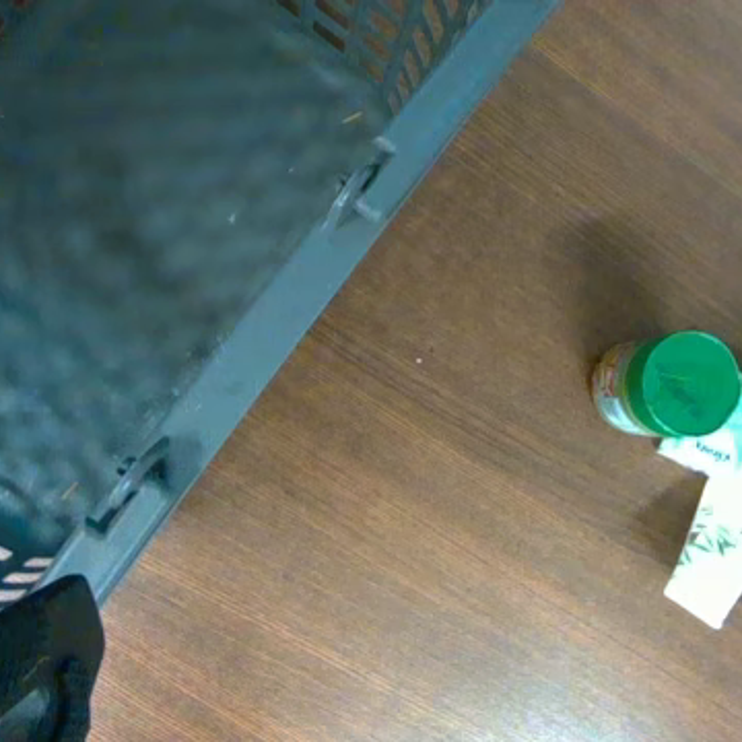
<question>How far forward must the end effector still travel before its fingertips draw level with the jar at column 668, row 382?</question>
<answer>29.2 centimeters</answer>
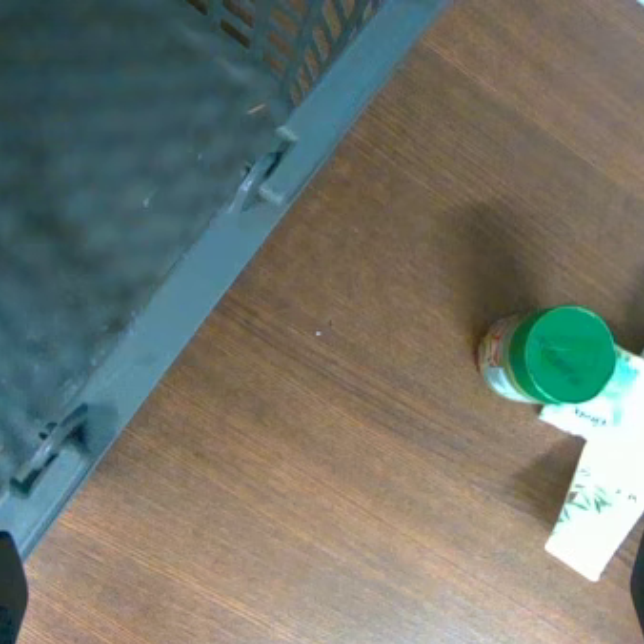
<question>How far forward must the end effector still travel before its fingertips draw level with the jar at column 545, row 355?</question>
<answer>29.1 centimeters</answer>
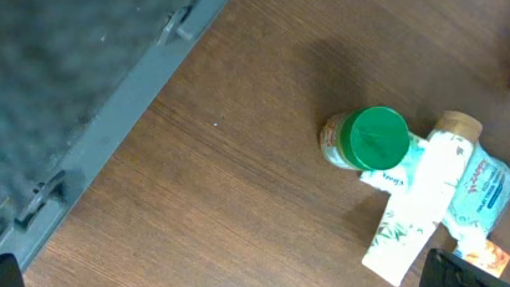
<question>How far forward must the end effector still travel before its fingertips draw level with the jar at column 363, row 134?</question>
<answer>29.2 centimeters</answer>
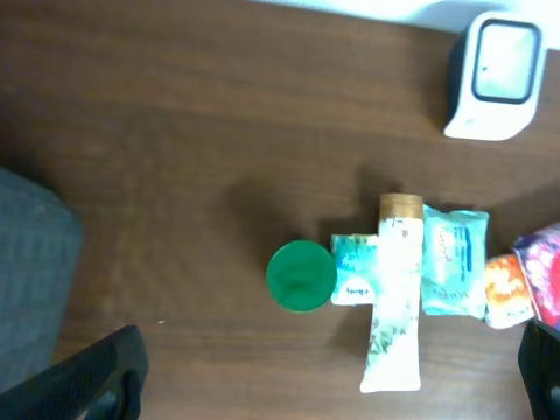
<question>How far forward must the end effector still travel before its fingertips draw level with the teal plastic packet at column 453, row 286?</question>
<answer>26.8 centimeters</answer>
